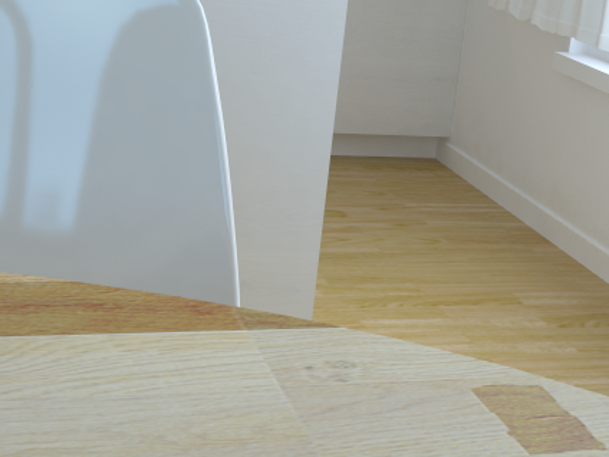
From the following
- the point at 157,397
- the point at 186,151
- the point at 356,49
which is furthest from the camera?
the point at 356,49

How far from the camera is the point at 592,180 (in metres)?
3.43

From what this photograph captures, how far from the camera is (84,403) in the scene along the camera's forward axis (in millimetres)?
754

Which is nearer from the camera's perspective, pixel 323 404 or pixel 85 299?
pixel 323 404

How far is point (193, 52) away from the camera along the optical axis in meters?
1.34

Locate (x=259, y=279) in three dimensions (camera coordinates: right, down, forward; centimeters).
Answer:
(-8, 9, 236)

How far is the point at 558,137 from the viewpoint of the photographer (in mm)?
3621

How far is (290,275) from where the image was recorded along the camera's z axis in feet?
7.81

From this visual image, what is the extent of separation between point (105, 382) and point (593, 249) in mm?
2779

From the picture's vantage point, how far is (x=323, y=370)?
83cm

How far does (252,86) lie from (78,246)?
92cm

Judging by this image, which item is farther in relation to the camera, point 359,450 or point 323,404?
point 323,404

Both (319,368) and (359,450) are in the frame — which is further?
(319,368)

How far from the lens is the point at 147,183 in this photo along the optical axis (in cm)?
136

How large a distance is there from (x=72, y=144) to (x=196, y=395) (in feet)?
2.14

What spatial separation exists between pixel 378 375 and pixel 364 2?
342 centimetres

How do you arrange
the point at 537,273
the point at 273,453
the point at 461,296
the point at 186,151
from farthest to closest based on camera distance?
the point at 537,273 → the point at 461,296 → the point at 186,151 → the point at 273,453

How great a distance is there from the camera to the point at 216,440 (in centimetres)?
72

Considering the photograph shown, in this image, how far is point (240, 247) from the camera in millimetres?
2335

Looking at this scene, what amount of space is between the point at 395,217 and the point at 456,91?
78 cm

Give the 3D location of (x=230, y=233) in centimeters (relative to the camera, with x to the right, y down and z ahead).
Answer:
(-8, 0, 133)

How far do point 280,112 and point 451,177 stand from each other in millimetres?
2043

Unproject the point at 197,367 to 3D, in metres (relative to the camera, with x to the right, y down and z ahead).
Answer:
(-0.07, 0.08, 0.81)
